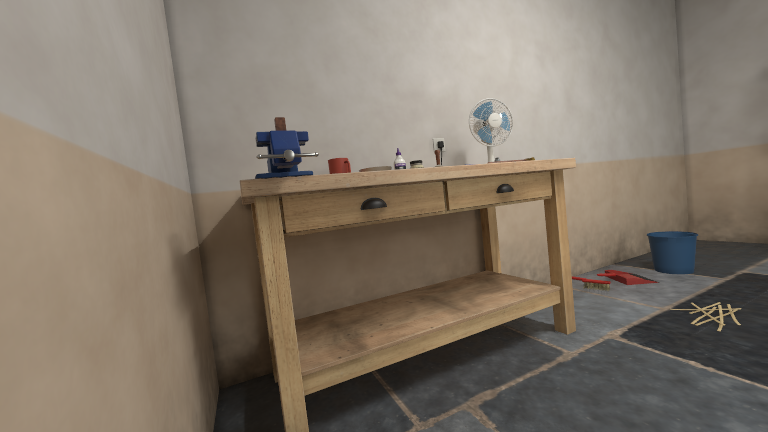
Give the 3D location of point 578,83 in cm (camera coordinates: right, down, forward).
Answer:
(158.0, -107.6, 247.2)

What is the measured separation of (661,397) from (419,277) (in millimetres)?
1115

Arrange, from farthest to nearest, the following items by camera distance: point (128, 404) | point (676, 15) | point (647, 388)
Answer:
point (676, 15)
point (647, 388)
point (128, 404)

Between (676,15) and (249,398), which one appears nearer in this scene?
(249,398)

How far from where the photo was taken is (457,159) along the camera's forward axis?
77.23 inches

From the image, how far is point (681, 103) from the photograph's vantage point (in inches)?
124.73

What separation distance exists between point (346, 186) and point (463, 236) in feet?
3.915

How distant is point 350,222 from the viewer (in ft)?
3.497

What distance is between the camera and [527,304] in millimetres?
1447

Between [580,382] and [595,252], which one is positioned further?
[595,252]

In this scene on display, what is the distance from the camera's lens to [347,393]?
1.259 meters

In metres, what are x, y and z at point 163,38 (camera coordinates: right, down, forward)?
(-0.865, -0.696, 1.194)

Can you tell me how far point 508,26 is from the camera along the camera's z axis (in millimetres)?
2150

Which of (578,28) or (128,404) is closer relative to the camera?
(128,404)

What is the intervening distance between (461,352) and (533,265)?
110.3 cm

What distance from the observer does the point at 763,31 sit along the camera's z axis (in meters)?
2.634

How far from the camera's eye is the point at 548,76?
91.44 inches

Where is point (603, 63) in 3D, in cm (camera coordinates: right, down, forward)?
(188.4, -130.9, 261.2)

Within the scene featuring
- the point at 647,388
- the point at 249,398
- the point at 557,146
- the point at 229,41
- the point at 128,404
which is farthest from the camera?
the point at 557,146

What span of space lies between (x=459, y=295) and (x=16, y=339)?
1.512m

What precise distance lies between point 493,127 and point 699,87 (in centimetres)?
290.9

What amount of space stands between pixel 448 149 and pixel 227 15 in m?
1.348

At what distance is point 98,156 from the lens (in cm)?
48.9
